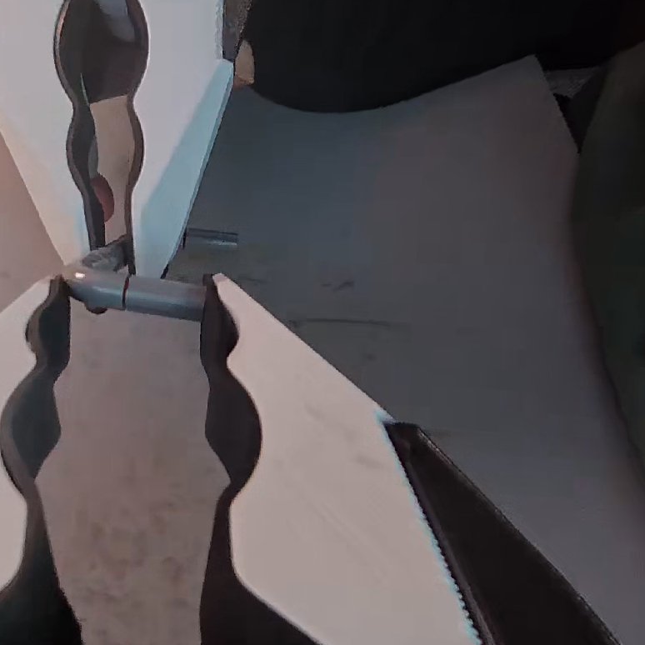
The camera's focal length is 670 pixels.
Prompt: From the camera's point of view, how much farther is the surface at <575, 292> than the surface at <262, 495>? Give it in inches.
Response: 6.1 in.

Prompt: The surface at <105, 462> — depth? Give it in inches.
Response: 7.3 in.

Prompt: Distance of the surface at <194, 106> from the lens? Give it in inches.
Response: 6.5 in.

Prompt: What's the spatial distance between the surface at <572, 607> and the surface at <268, 512>? Give it in inches.
Response: 1.3 in.

Prompt: From where this photo was taken, how far away is the surface at <268, 512>? Give it in inches.
Response: 3.2 in.

Prompt: What's the depth of the surface at <572, 607> in this frame? Give it in inches.
Response: 3.1 in.

Prompt: Straight-line distance, the surface at <105, 462> to the surface at <575, 292>? Give it in inches.
Response: 6.1 in.

